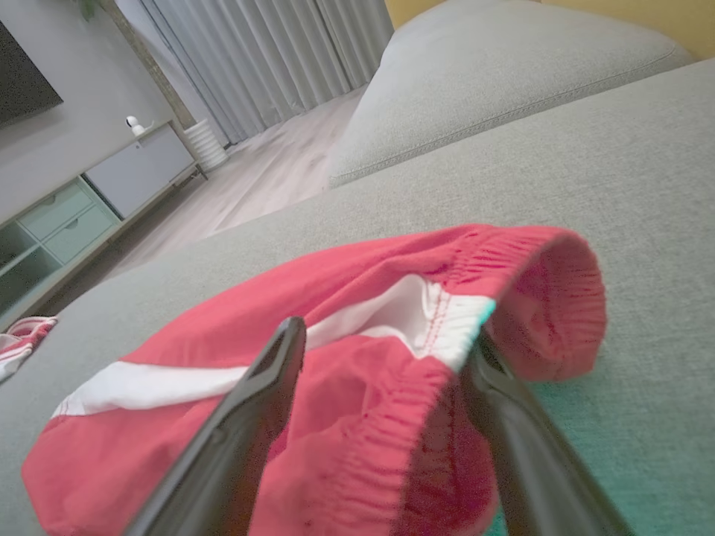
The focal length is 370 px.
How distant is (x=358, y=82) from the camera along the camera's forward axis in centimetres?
350.6

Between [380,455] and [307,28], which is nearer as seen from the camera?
[380,455]

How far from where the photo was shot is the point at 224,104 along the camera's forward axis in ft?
12.435

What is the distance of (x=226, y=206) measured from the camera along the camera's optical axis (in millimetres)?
2149

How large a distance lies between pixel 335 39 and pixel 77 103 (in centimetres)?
206.9

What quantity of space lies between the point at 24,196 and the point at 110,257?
20.71 inches

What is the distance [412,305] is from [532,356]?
46 millimetres

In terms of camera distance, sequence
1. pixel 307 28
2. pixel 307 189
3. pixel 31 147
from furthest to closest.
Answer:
1. pixel 307 28
2. pixel 31 147
3. pixel 307 189

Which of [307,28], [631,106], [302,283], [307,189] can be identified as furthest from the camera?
[307,28]

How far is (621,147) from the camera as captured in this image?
0.758ft

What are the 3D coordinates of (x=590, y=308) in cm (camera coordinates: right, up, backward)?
(7.7, -1.3, -11.7)

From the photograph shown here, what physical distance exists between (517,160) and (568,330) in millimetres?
191

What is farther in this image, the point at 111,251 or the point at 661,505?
the point at 111,251

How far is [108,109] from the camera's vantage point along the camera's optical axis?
9.042ft

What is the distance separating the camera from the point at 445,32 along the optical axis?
45.25 inches

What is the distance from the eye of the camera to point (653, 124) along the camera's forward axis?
0.783 feet

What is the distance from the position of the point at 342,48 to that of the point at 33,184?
2.574 metres

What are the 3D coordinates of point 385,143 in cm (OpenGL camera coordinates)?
(4.4, 19.3, -58.5)

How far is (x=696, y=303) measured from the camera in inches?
5.20

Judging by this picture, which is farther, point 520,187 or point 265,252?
point 265,252

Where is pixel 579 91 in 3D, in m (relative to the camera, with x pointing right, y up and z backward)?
(0.288, 0.229, -0.475)

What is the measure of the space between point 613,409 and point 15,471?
1.234 feet

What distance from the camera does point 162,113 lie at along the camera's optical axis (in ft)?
10.559
